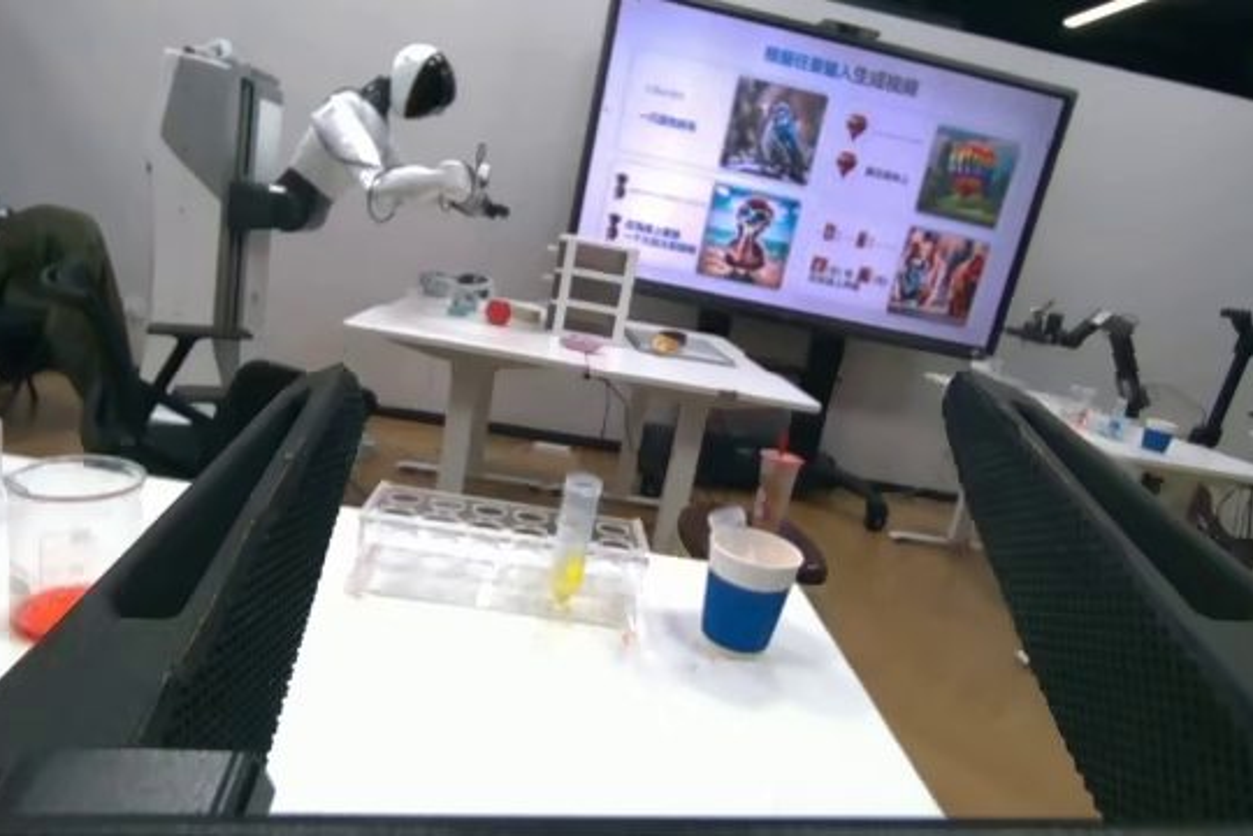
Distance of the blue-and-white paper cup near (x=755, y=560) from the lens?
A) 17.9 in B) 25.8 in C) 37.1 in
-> B
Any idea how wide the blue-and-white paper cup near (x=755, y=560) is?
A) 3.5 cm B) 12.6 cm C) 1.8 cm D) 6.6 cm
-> D
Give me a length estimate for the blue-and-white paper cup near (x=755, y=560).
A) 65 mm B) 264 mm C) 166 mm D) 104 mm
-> D
